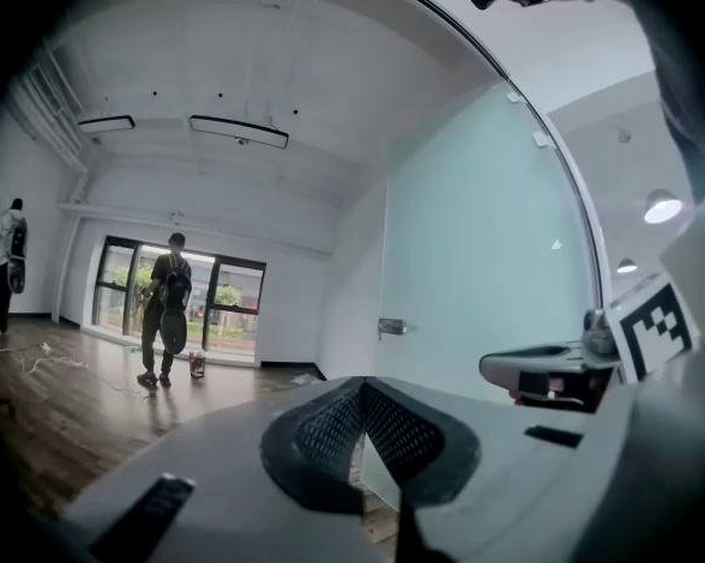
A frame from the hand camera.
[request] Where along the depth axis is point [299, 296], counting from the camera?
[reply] 308.6 cm.
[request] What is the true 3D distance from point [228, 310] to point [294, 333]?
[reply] It's about 122.6 cm.
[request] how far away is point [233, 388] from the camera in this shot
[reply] Approximately 181.0 cm.
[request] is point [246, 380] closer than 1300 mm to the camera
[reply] Nope.
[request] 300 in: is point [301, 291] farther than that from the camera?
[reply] Nope.
